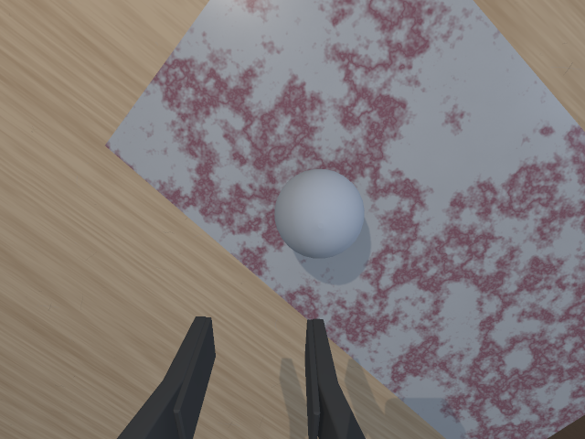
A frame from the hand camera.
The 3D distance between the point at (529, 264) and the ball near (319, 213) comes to 154 mm.
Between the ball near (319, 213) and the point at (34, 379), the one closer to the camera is the ball near (319, 213).
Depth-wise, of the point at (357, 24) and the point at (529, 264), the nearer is the point at (357, 24).
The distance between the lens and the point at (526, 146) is 177 mm.
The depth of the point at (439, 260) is 197 mm.
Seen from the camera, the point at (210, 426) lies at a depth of 241 mm.
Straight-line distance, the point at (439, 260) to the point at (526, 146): 84 mm.
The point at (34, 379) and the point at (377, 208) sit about 297 mm from each other.
